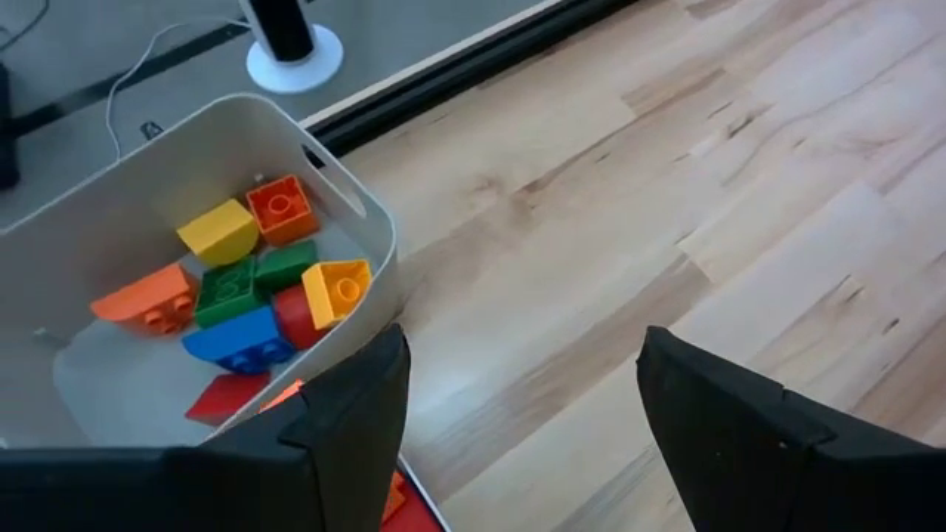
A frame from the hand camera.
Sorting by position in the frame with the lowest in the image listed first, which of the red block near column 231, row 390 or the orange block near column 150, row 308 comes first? the red block
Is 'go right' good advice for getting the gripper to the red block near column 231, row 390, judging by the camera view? no
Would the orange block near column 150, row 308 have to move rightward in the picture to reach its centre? yes
